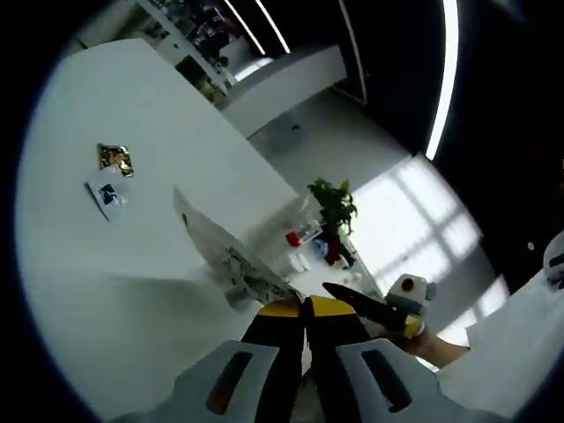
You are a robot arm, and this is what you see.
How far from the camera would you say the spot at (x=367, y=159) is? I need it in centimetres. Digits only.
261
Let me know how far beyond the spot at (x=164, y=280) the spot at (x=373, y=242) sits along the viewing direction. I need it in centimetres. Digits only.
213
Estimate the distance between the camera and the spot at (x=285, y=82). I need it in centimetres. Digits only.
220
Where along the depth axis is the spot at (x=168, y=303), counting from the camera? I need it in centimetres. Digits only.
15
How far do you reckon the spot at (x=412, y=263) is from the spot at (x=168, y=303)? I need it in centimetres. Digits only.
253
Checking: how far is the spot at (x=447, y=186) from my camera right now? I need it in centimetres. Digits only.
212
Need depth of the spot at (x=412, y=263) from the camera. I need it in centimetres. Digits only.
204
